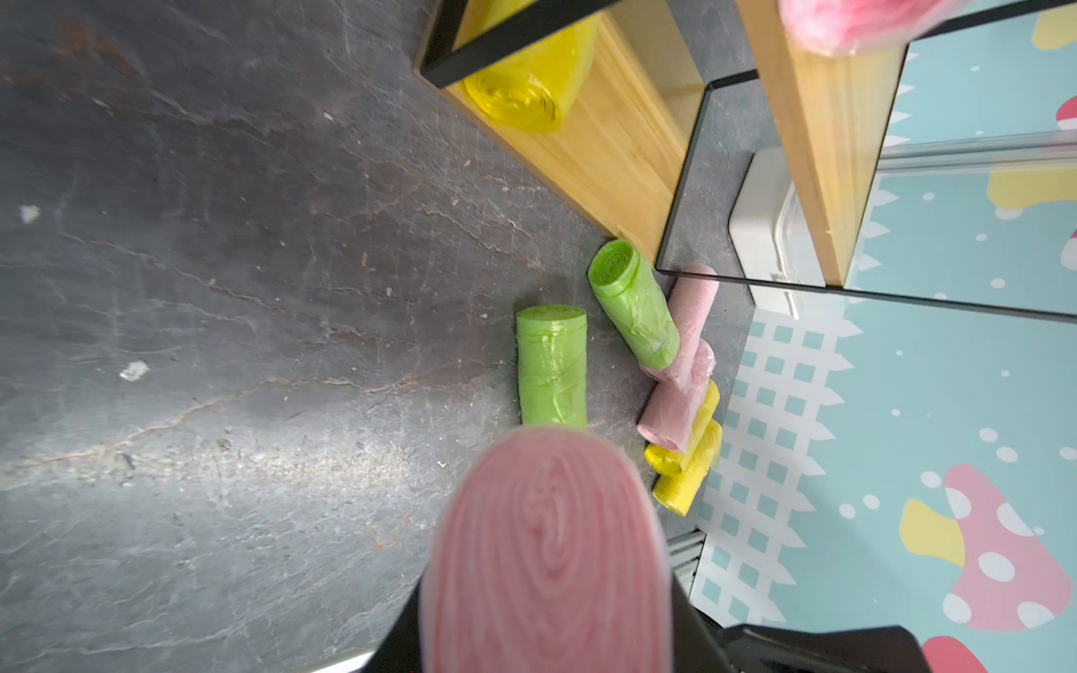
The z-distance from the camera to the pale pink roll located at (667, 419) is 43.3 cm.
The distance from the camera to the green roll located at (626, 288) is 31.9 cm.
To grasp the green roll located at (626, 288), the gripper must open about 5.1 cm.
